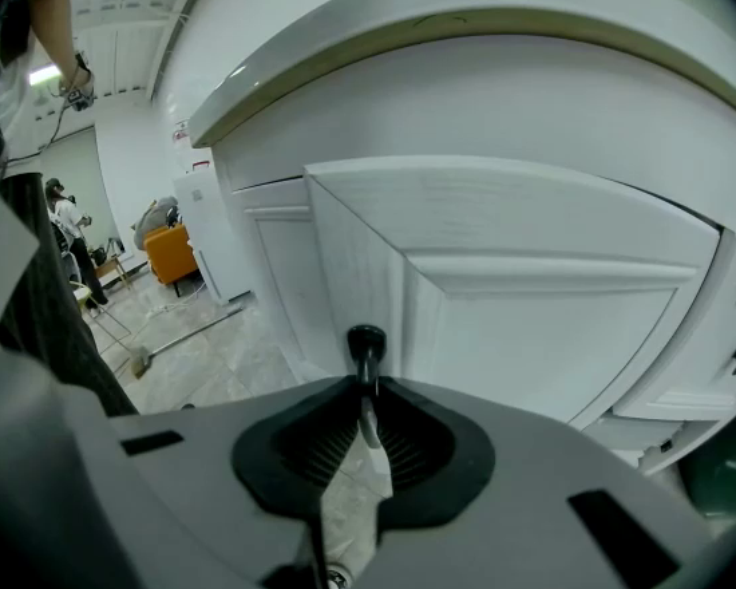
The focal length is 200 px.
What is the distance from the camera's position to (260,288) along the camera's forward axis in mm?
402

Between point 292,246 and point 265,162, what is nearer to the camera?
point 265,162

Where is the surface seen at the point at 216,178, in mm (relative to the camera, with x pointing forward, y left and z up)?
(931, 913, 680)

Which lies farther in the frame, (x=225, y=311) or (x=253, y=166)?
(x=225, y=311)

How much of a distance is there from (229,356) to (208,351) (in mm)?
163

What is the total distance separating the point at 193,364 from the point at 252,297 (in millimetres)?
571

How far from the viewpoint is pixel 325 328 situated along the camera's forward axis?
1.125ft

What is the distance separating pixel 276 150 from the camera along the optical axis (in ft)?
0.640

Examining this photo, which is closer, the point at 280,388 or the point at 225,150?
the point at 225,150

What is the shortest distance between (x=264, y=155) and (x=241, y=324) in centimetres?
105.4

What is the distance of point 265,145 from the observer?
198 mm

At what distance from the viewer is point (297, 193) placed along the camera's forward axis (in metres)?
0.216

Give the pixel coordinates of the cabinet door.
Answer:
[546,308]

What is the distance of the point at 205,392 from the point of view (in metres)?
0.669

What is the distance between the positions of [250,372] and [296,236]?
75.4cm

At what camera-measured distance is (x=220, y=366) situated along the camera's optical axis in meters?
0.785

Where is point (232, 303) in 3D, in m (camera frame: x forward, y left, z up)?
(1.213, 0.911, -0.067)

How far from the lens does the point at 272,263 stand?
1.077ft
